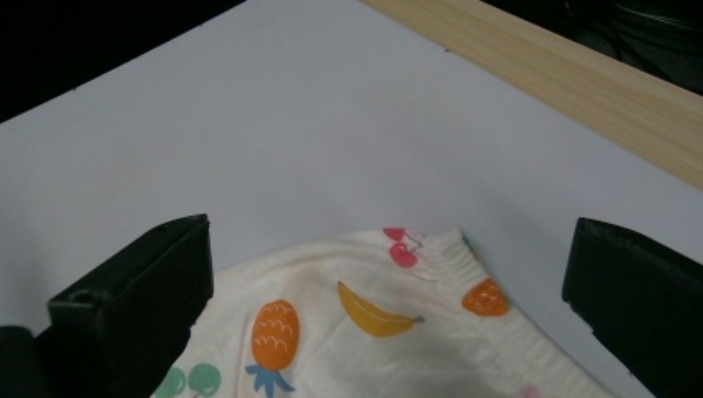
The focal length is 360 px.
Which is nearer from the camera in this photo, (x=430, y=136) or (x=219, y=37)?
(x=430, y=136)

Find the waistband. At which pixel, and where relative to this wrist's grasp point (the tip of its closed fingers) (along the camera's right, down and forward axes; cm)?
[431, 256], offset (3.0, 2.1, 6.1)

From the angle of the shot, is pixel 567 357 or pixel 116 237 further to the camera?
pixel 116 237

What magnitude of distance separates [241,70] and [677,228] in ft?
1.00

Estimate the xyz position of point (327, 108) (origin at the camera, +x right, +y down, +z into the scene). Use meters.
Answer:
(-0.017, -0.065, 0.259)

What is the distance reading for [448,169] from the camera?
0.705ft

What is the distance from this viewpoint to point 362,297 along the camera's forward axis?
0.577 feet

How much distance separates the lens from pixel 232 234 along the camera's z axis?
21.1 centimetres

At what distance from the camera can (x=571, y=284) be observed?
86 millimetres

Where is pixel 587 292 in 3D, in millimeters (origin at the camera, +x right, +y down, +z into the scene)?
(54, 21, 81)

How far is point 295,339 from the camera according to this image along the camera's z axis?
170mm

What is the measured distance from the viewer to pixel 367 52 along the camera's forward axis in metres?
0.29

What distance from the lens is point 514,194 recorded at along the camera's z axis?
200 millimetres

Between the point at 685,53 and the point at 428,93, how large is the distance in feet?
4.60

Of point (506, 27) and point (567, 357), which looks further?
point (506, 27)

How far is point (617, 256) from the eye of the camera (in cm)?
7.4

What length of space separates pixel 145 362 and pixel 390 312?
12.2 centimetres

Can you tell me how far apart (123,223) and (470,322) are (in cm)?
21.3
